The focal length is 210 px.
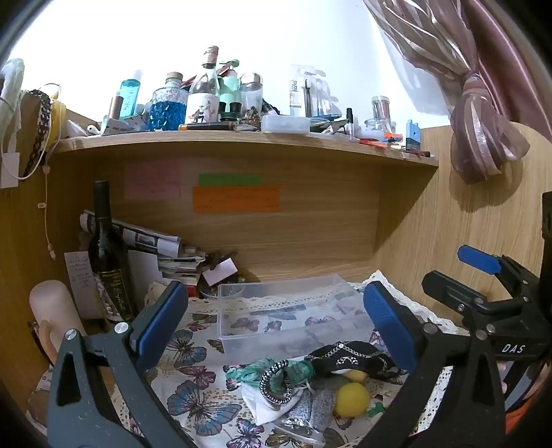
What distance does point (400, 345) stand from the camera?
6.3 centimetres

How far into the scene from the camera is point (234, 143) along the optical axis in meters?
0.277

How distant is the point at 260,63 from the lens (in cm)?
44.7

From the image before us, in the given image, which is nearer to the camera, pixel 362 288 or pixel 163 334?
pixel 163 334

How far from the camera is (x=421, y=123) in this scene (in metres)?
0.439

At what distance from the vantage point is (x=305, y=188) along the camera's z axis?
0.530m

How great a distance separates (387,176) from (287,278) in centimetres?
41.4

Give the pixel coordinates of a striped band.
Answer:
(272, 383)

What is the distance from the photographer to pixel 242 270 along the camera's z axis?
1.734 ft

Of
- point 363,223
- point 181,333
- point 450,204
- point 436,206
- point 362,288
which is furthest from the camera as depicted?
point 363,223

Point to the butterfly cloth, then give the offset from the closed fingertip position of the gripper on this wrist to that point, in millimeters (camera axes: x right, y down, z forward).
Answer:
[193, 389], offset (-110, 189, 72)

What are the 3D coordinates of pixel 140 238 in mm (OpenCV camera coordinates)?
(-241, 28, 324)

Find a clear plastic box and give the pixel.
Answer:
(289, 310)

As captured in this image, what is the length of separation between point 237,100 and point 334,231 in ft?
1.364

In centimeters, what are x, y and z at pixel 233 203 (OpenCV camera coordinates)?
(-9.9, -4.5, 49.1)

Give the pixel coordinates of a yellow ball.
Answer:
(351, 398)

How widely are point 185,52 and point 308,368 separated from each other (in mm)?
710

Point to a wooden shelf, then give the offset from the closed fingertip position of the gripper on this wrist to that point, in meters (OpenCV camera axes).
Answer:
[241, 141], offset (-0.045, -0.142, 0.132)

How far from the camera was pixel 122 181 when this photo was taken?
0.403m

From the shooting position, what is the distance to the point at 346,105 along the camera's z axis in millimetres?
533

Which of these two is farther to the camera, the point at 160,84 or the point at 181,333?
the point at 160,84

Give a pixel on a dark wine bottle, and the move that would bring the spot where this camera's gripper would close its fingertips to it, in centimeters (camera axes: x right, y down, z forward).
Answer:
(106,255), offset (-24.9, 1.3, 10.7)

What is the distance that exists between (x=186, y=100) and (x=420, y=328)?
1.202 feet
